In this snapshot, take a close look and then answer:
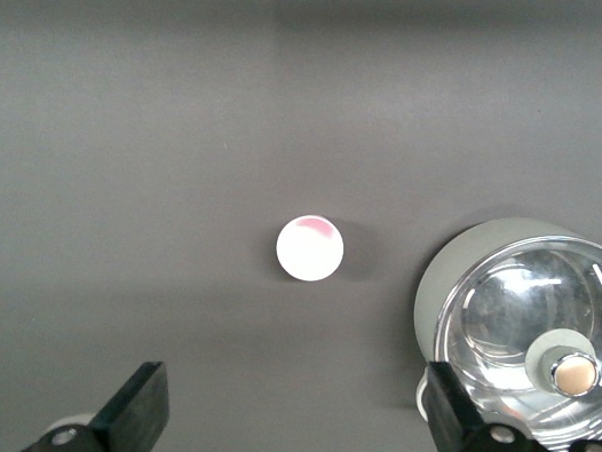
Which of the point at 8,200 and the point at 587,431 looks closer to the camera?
the point at 587,431

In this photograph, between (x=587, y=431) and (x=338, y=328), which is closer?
(x=587, y=431)

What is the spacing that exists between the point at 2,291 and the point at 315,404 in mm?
468

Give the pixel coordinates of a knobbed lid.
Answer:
(548, 333)

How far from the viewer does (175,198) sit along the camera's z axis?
1.966ft

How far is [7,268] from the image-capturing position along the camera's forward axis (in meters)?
0.63

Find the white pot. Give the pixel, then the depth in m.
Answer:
[452,277], 0.478 m

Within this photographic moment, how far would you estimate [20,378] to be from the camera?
25.67 inches

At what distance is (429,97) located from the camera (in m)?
0.56

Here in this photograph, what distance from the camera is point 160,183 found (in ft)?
1.96

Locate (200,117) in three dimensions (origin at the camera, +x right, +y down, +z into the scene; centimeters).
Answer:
(-13.0, -14.2, 58.2)

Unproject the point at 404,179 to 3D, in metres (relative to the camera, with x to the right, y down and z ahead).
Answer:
(0.136, -0.061, 0.575)

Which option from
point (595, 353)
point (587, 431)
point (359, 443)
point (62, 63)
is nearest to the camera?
point (587, 431)

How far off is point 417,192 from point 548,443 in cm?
32.1

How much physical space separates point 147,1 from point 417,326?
1.761 feet

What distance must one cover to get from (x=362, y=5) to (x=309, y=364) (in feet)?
1.58

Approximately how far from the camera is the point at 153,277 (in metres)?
0.62

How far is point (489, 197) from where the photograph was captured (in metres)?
0.57

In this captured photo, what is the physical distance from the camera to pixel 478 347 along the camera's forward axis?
55.6 cm
